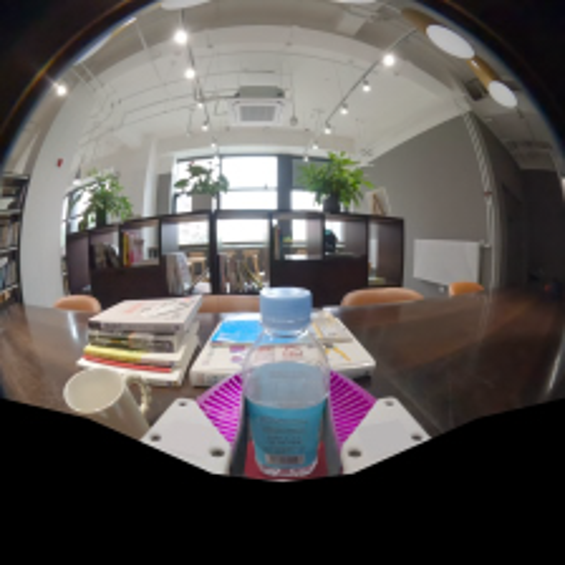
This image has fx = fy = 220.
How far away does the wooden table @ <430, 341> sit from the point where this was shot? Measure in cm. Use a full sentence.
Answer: Relative to the camera, the wooden table @ <430, 341> sits at a depth of 40.1 cm.
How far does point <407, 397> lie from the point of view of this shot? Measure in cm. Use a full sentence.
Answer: Measured from the camera, point <407, 397> is 24.3 cm away.
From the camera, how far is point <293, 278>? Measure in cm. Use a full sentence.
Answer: The distance from the camera to point <293, 278> is 147.9 cm.
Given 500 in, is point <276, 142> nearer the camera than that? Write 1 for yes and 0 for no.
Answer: 1
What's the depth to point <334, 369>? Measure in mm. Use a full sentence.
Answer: Looking through the camera, point <334, 369> is about 300 mm away.
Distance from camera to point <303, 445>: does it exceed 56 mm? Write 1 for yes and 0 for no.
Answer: 1
